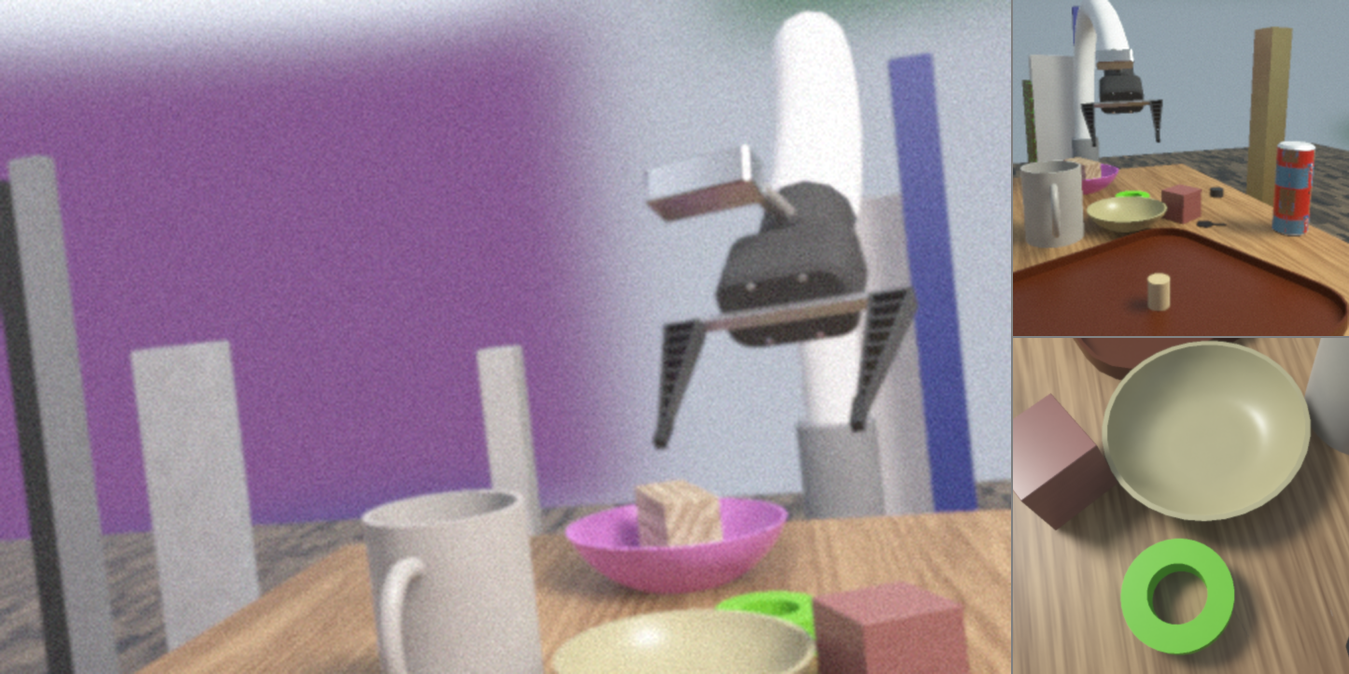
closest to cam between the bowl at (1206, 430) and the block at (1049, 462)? the block
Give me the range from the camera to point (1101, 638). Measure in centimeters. about 23.5 cm
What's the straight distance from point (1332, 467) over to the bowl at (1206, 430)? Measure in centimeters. about 8.2 cm
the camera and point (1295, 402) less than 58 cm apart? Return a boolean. true
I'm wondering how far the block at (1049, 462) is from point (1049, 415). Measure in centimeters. about 2.9 cm
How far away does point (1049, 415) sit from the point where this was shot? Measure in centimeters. about 23.5 cm
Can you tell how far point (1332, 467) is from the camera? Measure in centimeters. about 26.0 cm
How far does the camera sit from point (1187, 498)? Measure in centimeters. about 25.3 cm
